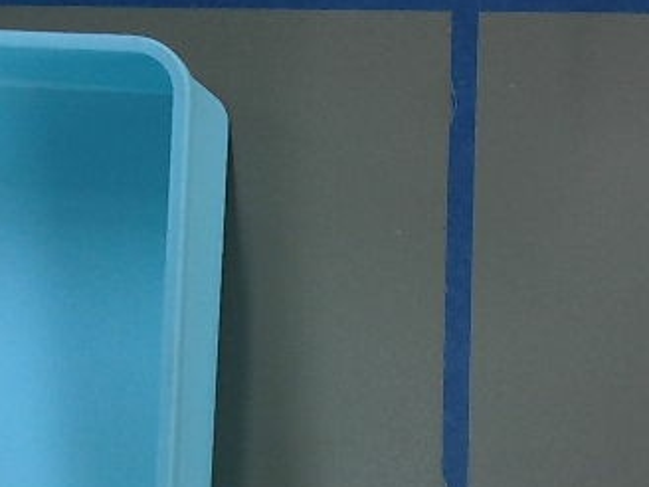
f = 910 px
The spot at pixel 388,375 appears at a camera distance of 35.9cm.
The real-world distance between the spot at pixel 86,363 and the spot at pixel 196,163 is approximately 12.3cm.
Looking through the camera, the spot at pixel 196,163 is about 28.0cm away.
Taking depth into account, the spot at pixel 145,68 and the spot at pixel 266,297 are 11.0cm apart.
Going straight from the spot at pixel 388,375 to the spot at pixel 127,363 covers 10.1cm.
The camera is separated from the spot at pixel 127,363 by 36.4cm.
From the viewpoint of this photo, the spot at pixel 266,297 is 36.0cm away.
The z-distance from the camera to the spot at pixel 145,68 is 28.7cm.
